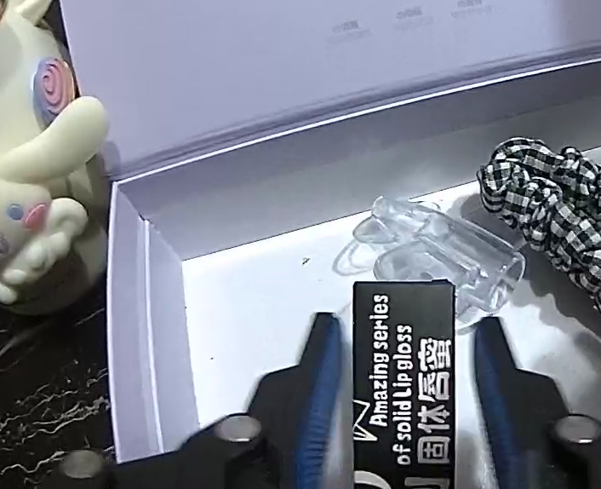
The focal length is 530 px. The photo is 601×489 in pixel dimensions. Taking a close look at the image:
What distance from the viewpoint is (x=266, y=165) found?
177 mm

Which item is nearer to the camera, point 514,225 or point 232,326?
point 514,225

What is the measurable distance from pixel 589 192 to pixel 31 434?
238 millimetres

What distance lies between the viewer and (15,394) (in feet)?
0.675

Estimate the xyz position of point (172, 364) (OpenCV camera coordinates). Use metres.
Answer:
(-0.045, 0.042, 0.176)

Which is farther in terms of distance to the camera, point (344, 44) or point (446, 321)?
point (344, 44)

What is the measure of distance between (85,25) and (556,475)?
0.578 ft

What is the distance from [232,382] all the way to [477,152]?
0.125m

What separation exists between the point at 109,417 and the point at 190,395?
0.139ft

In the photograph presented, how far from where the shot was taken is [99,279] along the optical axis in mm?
210

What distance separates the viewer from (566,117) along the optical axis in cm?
17.9

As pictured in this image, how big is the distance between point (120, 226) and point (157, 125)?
3.5 cm

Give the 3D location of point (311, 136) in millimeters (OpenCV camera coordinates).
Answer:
(3, -35, 169)

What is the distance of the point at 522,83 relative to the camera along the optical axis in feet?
0.532

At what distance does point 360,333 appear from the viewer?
0.127 metres

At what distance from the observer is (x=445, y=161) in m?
0.189

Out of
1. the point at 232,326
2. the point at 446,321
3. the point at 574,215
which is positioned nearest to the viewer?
the point at 446,321

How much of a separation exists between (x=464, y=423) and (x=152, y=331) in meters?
0.107

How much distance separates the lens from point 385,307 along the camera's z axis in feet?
0.416

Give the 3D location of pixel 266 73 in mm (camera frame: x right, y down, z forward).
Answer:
(-12, -53, 159)

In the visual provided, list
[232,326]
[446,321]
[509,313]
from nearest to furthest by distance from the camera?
[446,321]
[509,313]
[232,326]

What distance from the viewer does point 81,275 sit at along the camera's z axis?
196 mm

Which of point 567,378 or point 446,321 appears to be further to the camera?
point 567,378
